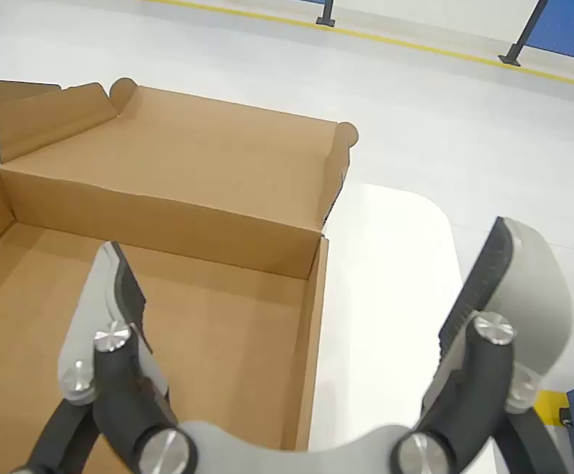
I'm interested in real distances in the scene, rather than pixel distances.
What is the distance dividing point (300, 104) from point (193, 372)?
182.1 centimetres

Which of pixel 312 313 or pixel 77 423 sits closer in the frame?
pixel 77 423

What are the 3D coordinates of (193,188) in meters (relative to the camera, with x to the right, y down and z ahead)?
(-0.085, -0.048, 0.332)

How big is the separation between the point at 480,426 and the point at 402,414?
246 millimetres

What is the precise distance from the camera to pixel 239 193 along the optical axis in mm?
339

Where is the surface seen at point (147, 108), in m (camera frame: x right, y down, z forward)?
(-0.189, -0.181, 0.477)

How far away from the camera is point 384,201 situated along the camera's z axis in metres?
0.441

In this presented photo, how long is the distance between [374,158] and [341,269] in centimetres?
140.7

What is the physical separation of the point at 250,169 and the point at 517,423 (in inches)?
13.48

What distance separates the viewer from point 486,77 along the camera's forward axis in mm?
2402

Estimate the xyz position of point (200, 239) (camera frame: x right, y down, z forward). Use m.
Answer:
(-0.077, 0.001, 0.330)

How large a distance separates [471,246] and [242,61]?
1.677 metres

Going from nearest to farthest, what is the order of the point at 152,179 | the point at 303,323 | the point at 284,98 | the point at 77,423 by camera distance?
the point at 77,423 < the point at 303,323 < the point at 152,179 < the point at 284,98

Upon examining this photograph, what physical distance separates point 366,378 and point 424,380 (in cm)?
5.1

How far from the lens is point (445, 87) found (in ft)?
7.276

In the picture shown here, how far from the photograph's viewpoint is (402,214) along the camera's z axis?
0.430 metres

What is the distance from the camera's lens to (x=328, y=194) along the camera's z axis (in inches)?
13.11

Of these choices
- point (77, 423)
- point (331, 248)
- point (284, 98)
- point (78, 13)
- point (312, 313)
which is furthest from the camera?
point (78, 13)

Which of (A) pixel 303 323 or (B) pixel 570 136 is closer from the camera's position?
(A) pixel 303 323

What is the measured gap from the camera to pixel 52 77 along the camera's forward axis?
1779 mm

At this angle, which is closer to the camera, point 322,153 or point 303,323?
point 303,323

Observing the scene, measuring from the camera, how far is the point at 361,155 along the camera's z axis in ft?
5.456

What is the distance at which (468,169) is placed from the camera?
5.506 feet
